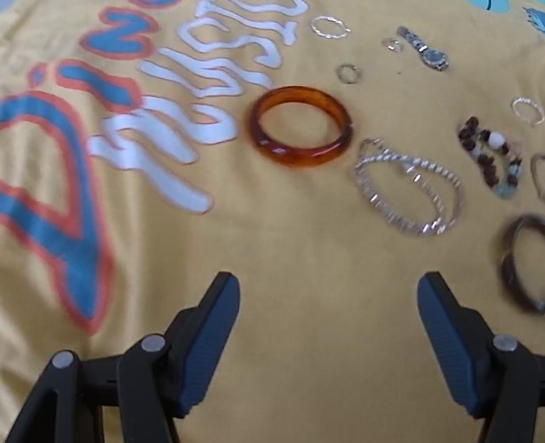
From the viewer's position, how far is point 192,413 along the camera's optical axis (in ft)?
0.491

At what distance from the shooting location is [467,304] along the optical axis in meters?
0.173

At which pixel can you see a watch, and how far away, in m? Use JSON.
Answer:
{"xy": [423, 48], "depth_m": 0.282}

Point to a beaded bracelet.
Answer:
[490, 154]

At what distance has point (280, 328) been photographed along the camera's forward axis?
0.556 feet

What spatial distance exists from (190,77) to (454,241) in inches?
9.09

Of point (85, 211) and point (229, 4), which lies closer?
point (85, 211)

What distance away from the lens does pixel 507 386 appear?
0.172ft

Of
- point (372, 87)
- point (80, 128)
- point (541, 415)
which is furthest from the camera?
point (372, 87)

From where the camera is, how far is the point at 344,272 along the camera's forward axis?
18.3 centimetres

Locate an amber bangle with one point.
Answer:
(301, 133)

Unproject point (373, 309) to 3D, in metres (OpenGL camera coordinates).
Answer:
(0.054, -0.049, -0.173)

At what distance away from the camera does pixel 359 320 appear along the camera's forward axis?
171 mm

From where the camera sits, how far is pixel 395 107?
0.244 m

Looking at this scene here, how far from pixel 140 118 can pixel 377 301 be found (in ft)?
0.652

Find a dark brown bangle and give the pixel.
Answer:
[536, 265]

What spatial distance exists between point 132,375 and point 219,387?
10.1 cm

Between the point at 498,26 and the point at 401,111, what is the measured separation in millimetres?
261

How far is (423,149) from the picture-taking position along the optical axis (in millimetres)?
225

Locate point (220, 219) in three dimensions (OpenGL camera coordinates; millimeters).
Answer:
(-31, 1, -196)

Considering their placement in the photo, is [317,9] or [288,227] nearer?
[288,227]
